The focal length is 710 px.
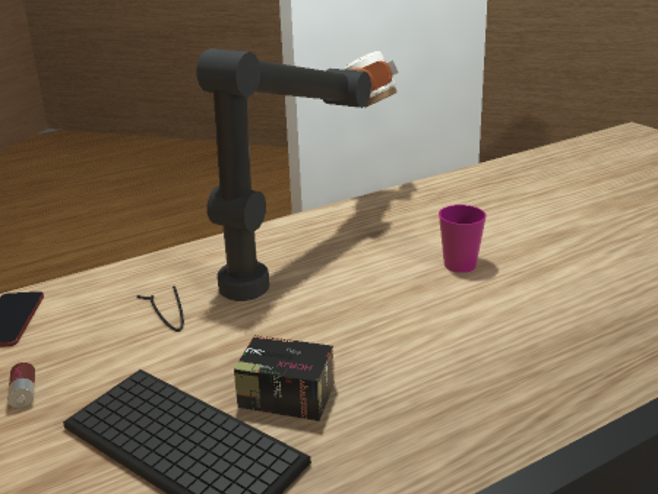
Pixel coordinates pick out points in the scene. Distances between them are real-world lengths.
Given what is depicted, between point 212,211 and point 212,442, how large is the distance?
1.295ft

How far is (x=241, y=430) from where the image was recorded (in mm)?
901

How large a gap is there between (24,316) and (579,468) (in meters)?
0.990

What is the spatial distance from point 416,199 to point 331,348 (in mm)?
646

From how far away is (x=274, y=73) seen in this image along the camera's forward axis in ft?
3.645

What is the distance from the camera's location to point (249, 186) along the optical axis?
44.67 inches

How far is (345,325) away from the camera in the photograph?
112.7 cm

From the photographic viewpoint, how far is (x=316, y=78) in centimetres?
119.7

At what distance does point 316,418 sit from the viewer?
0.935 m

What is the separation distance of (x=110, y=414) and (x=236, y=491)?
0.730 feet

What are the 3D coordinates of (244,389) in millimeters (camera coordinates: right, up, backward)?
(-110, -185, -945)

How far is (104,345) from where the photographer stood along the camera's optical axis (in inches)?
43.18

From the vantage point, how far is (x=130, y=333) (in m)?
1.122

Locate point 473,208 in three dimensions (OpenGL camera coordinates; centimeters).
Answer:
(25.3, 6.9, -126.1)

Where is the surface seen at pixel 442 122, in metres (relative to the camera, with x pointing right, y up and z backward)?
(0.426, 0.471, -2.668)

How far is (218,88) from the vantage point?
1.054 m

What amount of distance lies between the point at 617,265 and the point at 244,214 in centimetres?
65.6

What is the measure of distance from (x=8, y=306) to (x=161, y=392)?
39.4 centimetres

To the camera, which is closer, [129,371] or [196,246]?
[129,371]
